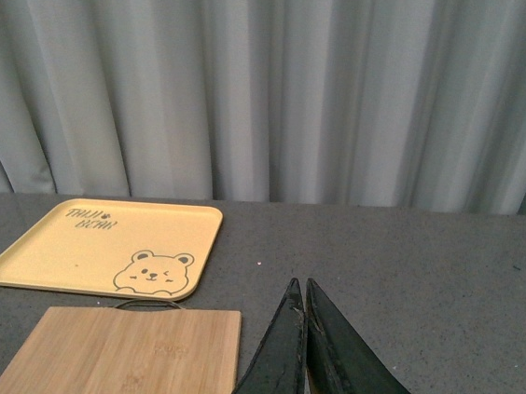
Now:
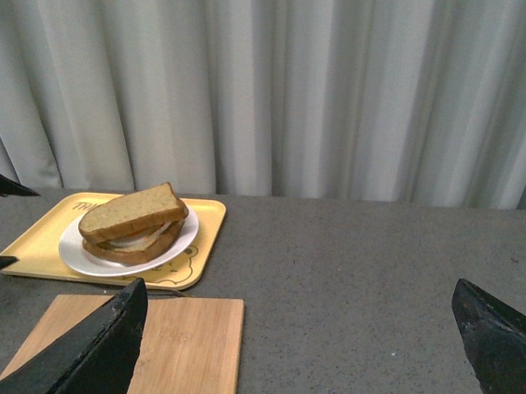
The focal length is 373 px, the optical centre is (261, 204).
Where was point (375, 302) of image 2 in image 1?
[375, 312]
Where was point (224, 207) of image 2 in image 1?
[220, 213]
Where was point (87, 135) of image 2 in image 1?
[80, 140]
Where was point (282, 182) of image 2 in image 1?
[279, 187]
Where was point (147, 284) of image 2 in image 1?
[142, 295]
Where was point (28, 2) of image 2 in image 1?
[19, 5]
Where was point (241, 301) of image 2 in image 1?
[238, 312]
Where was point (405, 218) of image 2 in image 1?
[405, 224]
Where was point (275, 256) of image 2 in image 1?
[273, 265]
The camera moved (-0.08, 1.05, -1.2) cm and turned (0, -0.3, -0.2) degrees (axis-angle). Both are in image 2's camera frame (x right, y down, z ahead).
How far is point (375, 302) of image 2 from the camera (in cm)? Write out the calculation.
Same point in image 1: (375, 312)
Lens distortion: small
With the camera's turn undone = (375, 312) rotated by (0, 0.3, 0.2) degrees = (377, 313)
Shift in y = 313 - 302 = 11 px
Pixels from centre = 313 - 204 = 109 px
Depth = (focal length · move down - pixels from centre · move ahead) / shift = (373 · 1.05 - 109 · (-1.2)) / 11 = (391.65 - (-130.8)) / 11 = 522.45 / 11 = 47.5 cm
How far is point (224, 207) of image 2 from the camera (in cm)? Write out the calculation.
Same point in image 1: (220, 213)
Lens distortion: small
With the camera's turn undone = (220, 213) rotated by (0, 0.3, 0.2) degrees = (222, 213)
Shift in y = 213 - 207 = 6 px, too small to triangulate
Depth ≈ 66.1 cm
